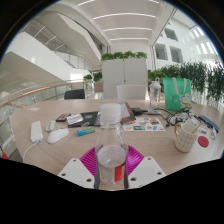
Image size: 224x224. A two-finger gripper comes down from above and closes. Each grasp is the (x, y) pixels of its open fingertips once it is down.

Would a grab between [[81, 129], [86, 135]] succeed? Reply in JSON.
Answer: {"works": true}

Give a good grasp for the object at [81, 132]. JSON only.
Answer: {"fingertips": [[85, 127], [91, 134]]}

